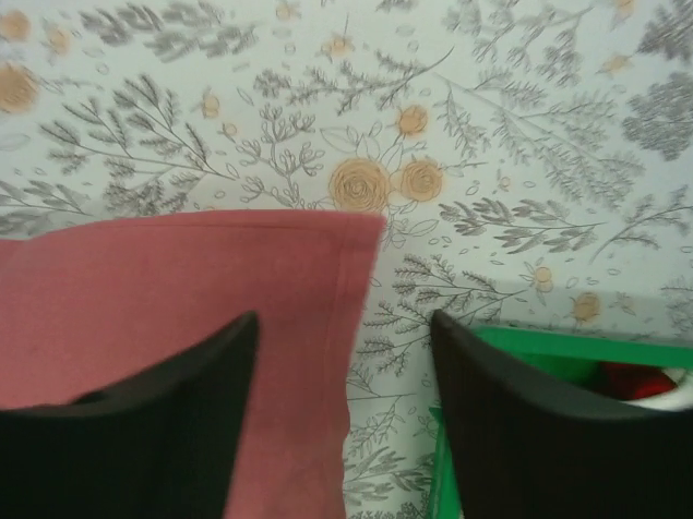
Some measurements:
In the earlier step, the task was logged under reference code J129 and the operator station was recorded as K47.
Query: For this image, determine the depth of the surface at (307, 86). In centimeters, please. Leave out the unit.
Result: 27.4
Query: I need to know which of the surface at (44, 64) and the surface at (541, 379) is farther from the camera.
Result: surface at (44, 64)
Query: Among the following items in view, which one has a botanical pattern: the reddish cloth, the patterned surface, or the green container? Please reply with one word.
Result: Surface
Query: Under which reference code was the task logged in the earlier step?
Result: The task was logged under reference code J129.
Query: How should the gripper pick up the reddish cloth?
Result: It should pinch a free edge or corner of the cloth gently and lift it slowly.
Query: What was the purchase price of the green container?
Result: The price of the green container cannot be determined from the photograph.
